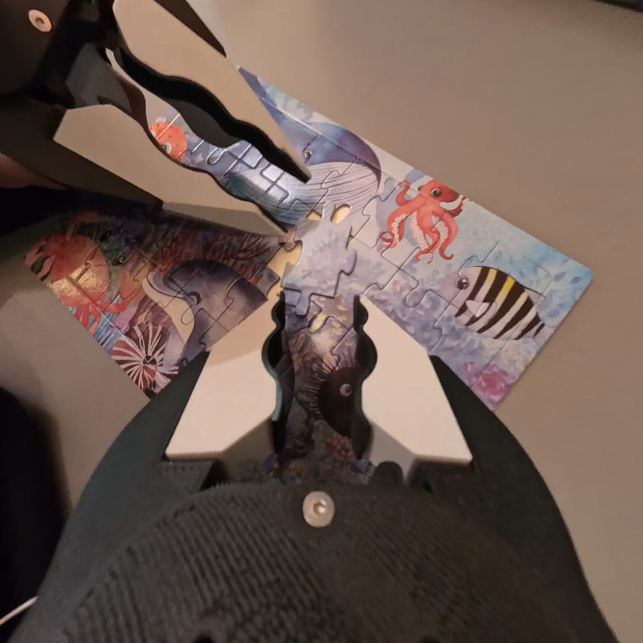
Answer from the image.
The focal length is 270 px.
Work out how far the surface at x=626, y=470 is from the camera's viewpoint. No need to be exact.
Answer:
About 13 cm.
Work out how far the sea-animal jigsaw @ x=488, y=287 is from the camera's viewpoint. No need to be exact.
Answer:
About 15 cm.
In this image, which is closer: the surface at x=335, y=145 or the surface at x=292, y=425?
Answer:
The surface at x=292, y=425.
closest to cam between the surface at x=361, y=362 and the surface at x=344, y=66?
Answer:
The surface at x=361, y=362.
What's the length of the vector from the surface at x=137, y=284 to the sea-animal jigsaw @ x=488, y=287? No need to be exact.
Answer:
About 22 cm.
